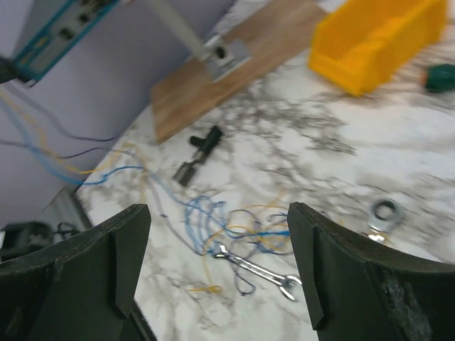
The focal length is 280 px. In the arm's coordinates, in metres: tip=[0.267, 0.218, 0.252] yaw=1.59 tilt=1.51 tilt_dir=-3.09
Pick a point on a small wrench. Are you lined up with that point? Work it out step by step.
Small wrench: at (285, 282)
Where the gripper would land if lowered vertically: (321, 296)
Gap right in the picture ≈ -0.040 m
Gap up in the picture ≈ 0.021 m
Picture right, in the arm's axes = (cos(yaw), sin(yaw)) = (cos(1.59), sin(1.59)) = (-0.019, 1.000)
Picture up, in the arm's axes = (-sin(yaw), cos(yaw)) = (-1.000, -0.019)
Move = gap right · picture right + gap up · picture up = -0.040 · (-0.019, 1.000) + 0.021 · (-1.000, -0.019) = (-0.020, -0.040) m
Target = tip + move = (0.267, 0.218) + (-0.020, -0.040) = (0.247, 0.178) m
Length of the move = √((-0.020)² + (-0.040)²) = 0.045 m
Lined up (within 0.02 m)? 0.045 ≥ 0.02, so no
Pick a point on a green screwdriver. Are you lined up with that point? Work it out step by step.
Green screwdriver: at (439, 76)
Where the gripper would land if lowered vertically: (321, 296)
Gap right in the picture ≈ 0.204 m
Gap up in the picture ≈ 0.226 m
Picture right, in the arm's axes = (cos(yaw), sin(yaw)) = (cos(1.59), sin(1.59)) = (-0.019, 1.000)
Picture up, in the arm's axes = (-sin(yaw), cos(yaw)) = (-1.000, -0.019)
Move = gap right · picture right + gap up · picture up = 0.204 · (-0.019, 1.000) + 0.226 · (-1.000, -0.019) = (-0.230, 0.200) m
Target = tip + move = (0.267, 0.218) + (-0.230, 0.200) = (0.037, 0.418) m
Length of the move = √((-0.230)² + 0.200²) = 0.305 m
Lined up (within 0.02 m)? 0.305 ≥ 0.02, so no
